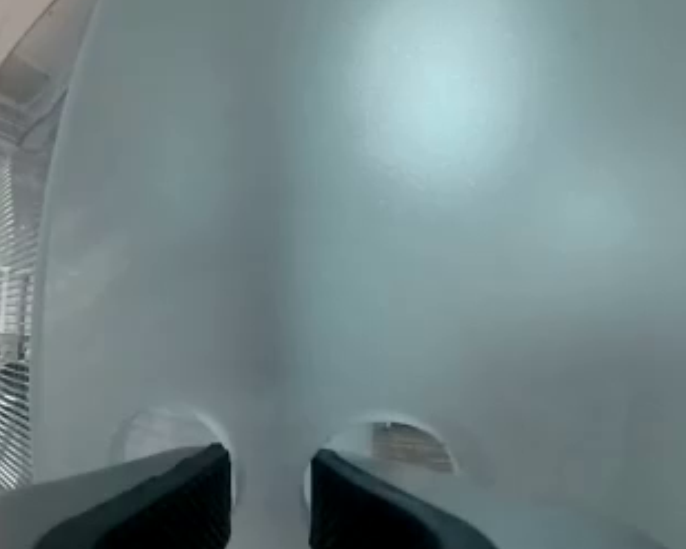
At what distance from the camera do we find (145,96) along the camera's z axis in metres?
0.446

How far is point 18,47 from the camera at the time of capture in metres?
0.857

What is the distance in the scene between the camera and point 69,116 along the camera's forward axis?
1.703ft

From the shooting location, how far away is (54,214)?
0.479m

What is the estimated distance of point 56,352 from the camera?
1.371 feet

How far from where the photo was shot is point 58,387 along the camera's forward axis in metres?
0.406

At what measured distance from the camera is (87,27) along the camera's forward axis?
58.9 centimetres
